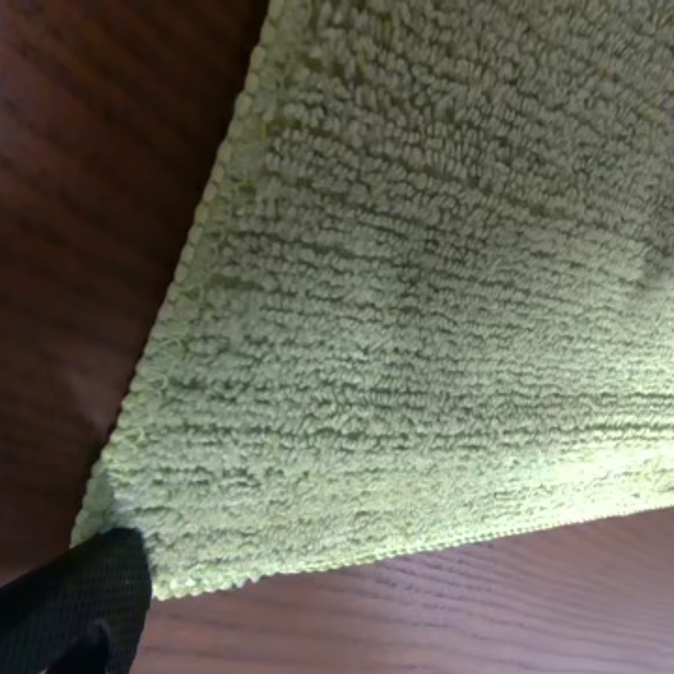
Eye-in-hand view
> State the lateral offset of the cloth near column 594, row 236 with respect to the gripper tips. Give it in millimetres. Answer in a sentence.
The off-center distance of the cloth near column 594, row 236 from the gripper centerline is 37 mm right.
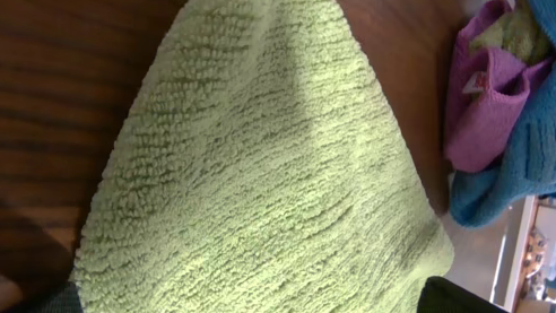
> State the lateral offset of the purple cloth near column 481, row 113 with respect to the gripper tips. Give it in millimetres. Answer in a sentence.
The off-center distance of the purple cloth near column 481, row 113 from the gripper centerline is 165 mm right.
